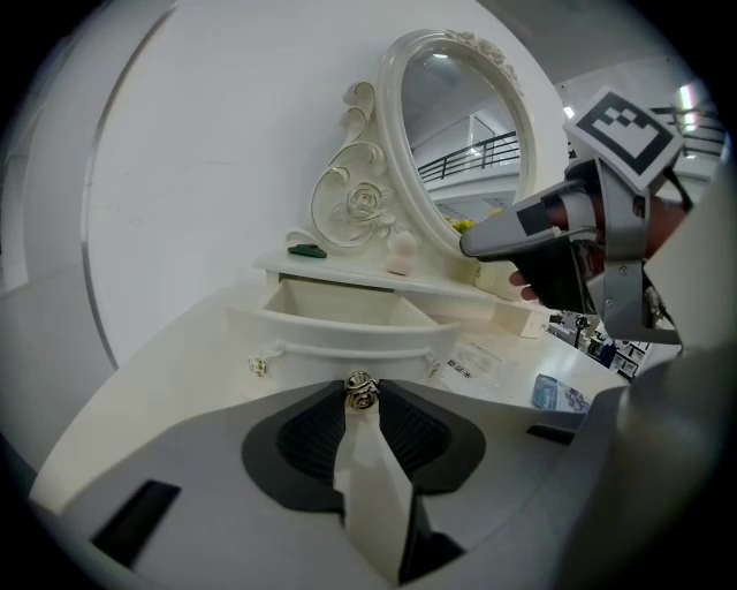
Input: What's the camera depth reading for the little metal knob at pixel <361, 393> (centimeters)? Format: JSON
Output: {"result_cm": 10.1}
Input: How far from the camera would you say point <245, 220> is (centimeters)? Format: JSON
Output: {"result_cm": 30.4}
Input: Which is farther away in this picture, point <415, 445> or point <240, 273>? Format: JSON
Output: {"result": "point <240, 273>"}
Input: Which has the lower depth value, point <245, 157> or point <423, 441>? Format: JSON
Output: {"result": "point <423, 441>"}
Input: Give the depth of point <223, 207> relative to the camera. Report lengths in centimeters. Format: JSON
Output: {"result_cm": 28.8}
Input: how far away is point <240, 273> from the little metal knob at pixel <361, 393>
Report lengths in centimeters. Format: JSON
Output: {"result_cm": 37.0}
